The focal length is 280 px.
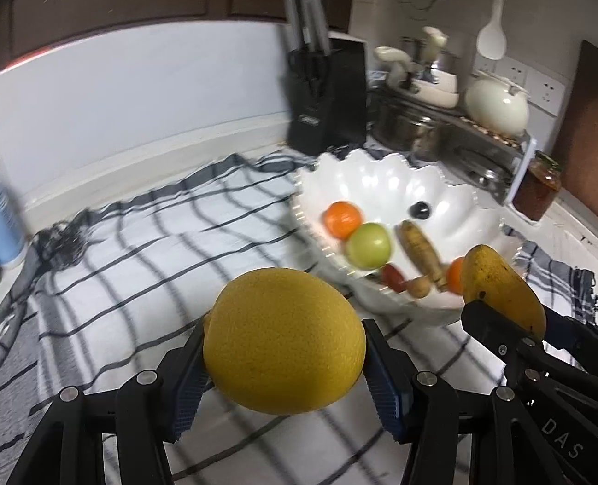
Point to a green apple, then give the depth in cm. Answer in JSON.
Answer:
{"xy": [368, 245], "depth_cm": 27.5}

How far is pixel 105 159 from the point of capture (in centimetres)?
34.1

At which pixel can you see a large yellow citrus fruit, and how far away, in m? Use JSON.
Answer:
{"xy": [284, 341], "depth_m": 0.080}

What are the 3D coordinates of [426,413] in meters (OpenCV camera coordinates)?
(0.034, 0.045, 0.060)

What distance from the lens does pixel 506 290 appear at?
12.2 cm

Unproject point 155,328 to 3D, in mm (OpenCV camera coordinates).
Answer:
(-129, 78, 224)

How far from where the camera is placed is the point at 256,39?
397mm

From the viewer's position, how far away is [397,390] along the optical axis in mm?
69

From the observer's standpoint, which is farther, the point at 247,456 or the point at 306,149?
the point at 306,149

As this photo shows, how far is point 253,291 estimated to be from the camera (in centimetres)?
9.0

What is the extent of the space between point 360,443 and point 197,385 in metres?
0.158

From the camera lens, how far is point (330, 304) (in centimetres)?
9.1

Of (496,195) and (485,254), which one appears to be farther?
(496,195)

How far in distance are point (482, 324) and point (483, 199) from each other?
50.8 centimetres

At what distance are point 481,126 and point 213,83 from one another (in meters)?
0.550

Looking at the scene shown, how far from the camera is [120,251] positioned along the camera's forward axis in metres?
0.282

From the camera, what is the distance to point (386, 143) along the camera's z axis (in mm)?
619

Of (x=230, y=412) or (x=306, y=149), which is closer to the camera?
(x=230, y=412)

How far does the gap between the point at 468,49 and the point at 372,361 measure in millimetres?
814
